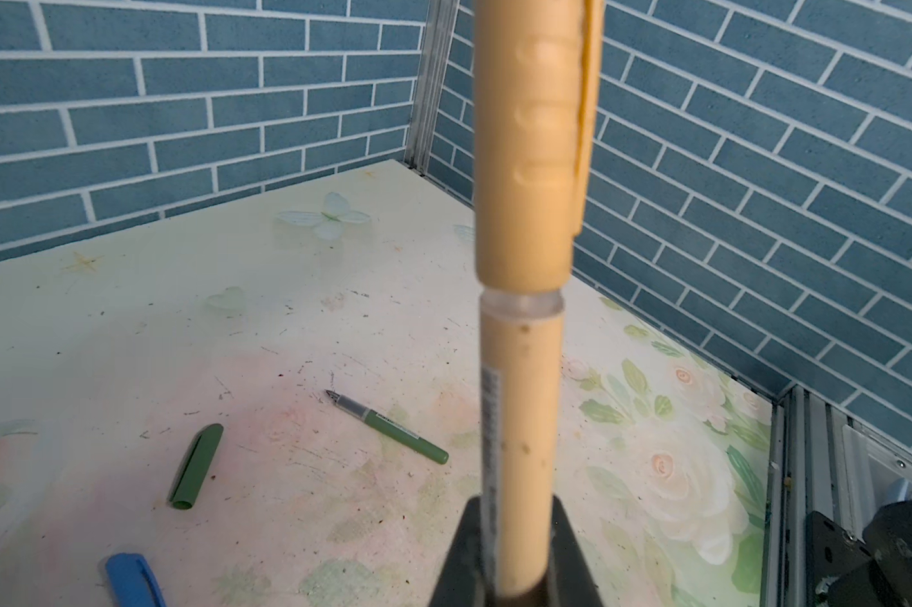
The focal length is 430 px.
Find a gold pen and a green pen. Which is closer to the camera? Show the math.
Gold pen: at (521, 444), depth ≈ 6.2 cm
Green pen: at (390, 428), depth ≈ 38.5 cm
Compare the depths: 6.2 < 38.5
Closer to the camera: gold pen
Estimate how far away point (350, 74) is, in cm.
63.1
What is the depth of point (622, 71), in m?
0.605
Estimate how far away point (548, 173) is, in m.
0.052
